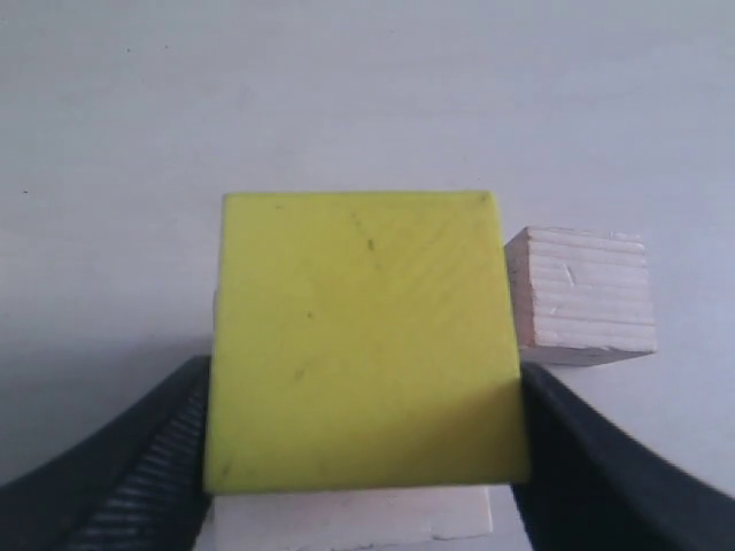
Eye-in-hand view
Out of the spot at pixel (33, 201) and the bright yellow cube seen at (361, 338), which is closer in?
It looks like the bright yellow cube seen at (361, 338) is nearer.

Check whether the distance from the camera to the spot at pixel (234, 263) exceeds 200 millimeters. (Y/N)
N

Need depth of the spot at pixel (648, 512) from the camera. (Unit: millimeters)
The depth is 66 millimeters.

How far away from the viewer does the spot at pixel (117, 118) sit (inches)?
Around 11.0 inches.

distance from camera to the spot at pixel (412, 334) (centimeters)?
It's 10.0 centimeters away.

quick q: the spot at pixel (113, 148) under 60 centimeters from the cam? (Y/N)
Y

